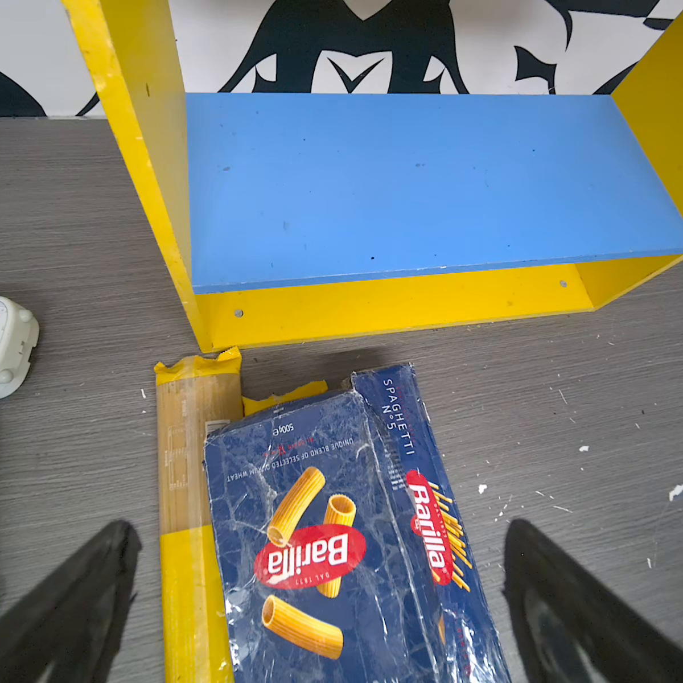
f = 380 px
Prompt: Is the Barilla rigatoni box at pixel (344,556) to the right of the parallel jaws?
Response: Yes.

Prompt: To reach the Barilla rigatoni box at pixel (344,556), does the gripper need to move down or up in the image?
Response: down

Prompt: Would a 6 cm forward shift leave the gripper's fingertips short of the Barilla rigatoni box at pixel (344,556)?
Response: Yes.

